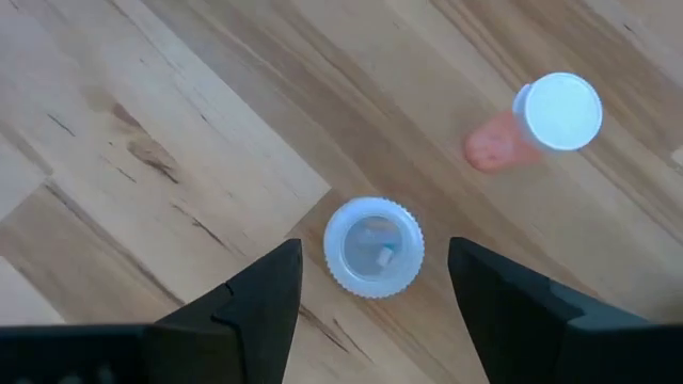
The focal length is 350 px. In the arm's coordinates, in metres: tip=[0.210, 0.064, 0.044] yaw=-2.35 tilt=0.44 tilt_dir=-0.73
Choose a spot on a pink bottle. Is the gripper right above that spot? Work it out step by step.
Pink bottle: at (543, 118)
Spot straight below the gripper: (372, 241)
Gap right in the image ≈ 0.053 m
Gap up in the image ≈ 0.043 m
Image right, in the arm's axes = (cos(yaw), sin(yaw)) = (cos(-2.35), sin(-2.35)) = (-0.703, -0.711)
Image up, in the arm's axes = (-sin(yaw), cos(yaw)) = (0.711, -0.703)
Move = gap right × image right + gap up × image up = 0.053 × (-0.703, -0.711) + 0.043 × (0.711, -0.703) = (-0.007, -0.068) m
Goal = tip + move = (0.210, 0.064) + (-0.007, -0.068) = (0.203, -0.004) m
Distance to move = √((-0.007)² + (-0.068)²) = 0.068 m
Lined up (within 0.02 m)? 0.068 ≥ 0.02, so no
